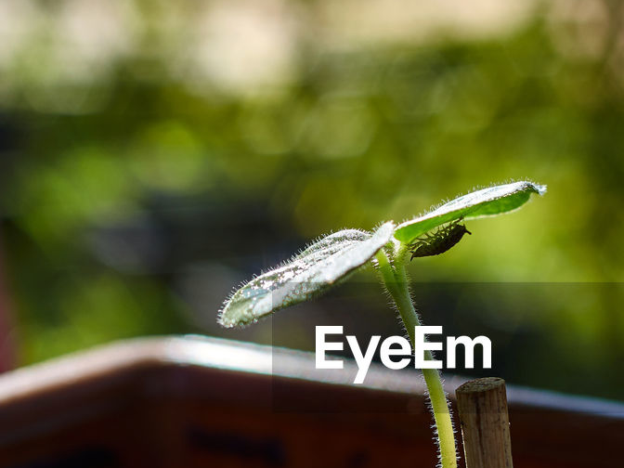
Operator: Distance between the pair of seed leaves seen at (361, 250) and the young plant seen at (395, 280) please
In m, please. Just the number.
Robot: 0.020
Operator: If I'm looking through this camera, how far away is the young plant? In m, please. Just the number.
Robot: 0.226
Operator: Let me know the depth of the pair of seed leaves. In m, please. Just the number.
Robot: 0.207
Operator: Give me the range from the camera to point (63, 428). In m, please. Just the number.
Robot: 0.327
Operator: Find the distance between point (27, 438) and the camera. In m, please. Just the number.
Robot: 0.318
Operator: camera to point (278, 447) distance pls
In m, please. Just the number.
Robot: 0.331
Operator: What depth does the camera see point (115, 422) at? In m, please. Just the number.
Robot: 0.338
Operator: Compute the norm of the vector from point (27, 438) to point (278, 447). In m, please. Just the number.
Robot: 0.048
